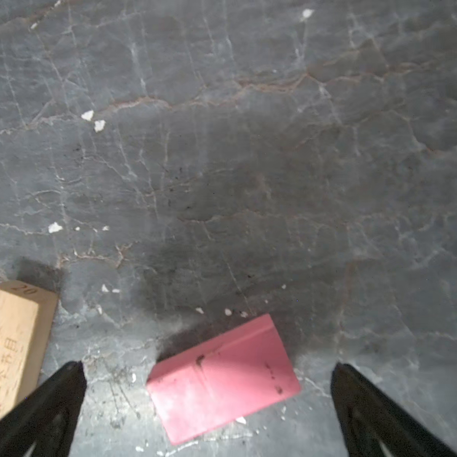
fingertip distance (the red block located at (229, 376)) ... 0.6 in
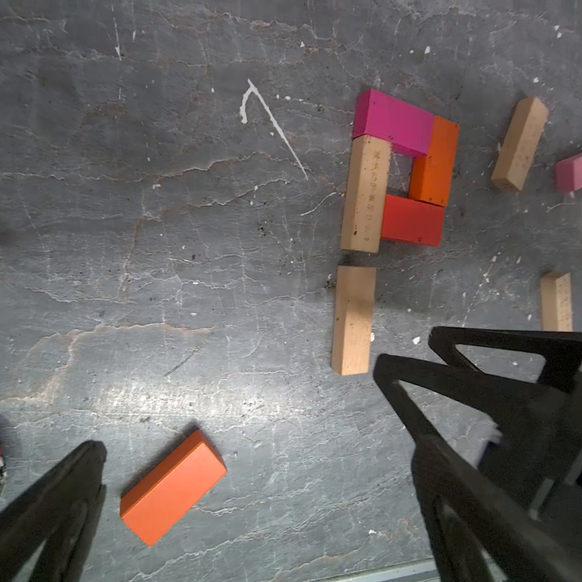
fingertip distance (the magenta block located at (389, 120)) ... 8.8 in
